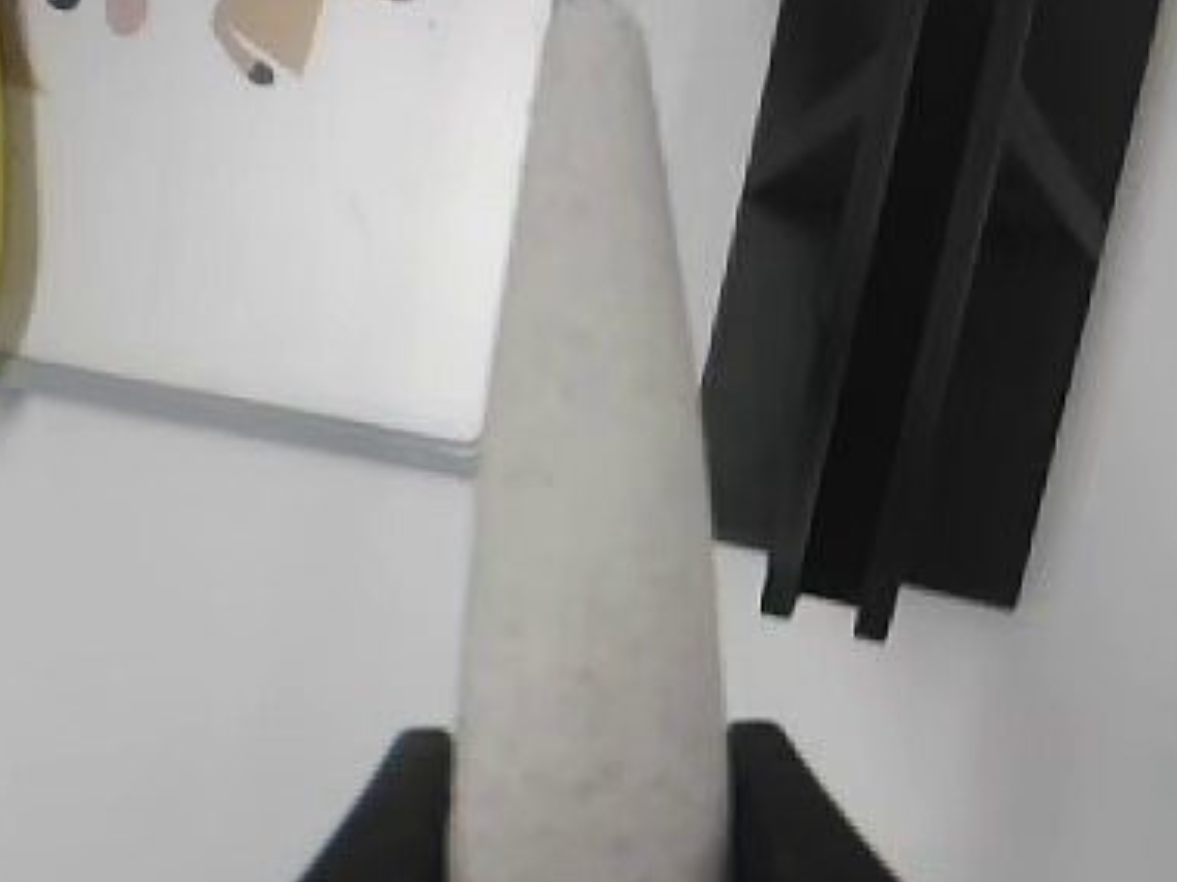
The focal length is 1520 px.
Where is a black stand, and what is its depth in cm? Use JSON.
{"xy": [970, 4], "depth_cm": 20.9}
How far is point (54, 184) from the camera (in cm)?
36.0
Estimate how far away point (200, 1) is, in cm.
35.0
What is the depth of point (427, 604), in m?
0.358
